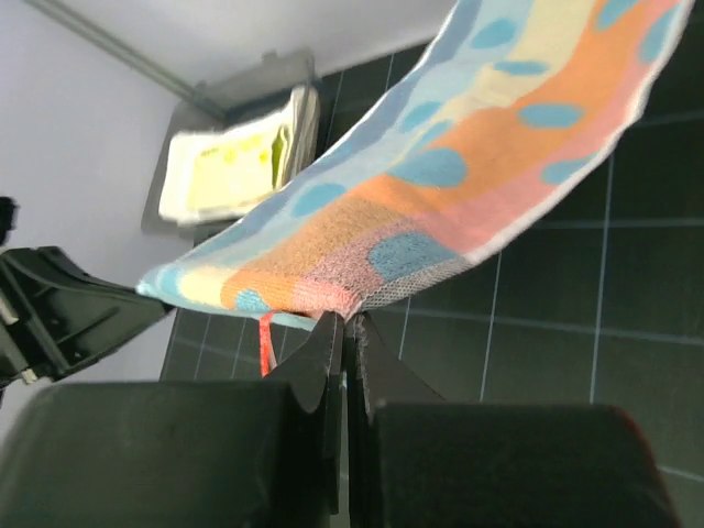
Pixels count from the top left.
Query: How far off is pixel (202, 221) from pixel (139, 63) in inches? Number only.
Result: 13.6
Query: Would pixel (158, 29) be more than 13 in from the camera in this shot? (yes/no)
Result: yes
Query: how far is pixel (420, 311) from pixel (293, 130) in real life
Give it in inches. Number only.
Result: 13.6
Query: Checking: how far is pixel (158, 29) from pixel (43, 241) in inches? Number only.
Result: 16.7
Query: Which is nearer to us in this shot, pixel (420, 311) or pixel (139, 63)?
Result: pixel (420, 311)
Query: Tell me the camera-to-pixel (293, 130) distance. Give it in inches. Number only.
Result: 26.1
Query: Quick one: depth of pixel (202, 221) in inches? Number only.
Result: 32.0
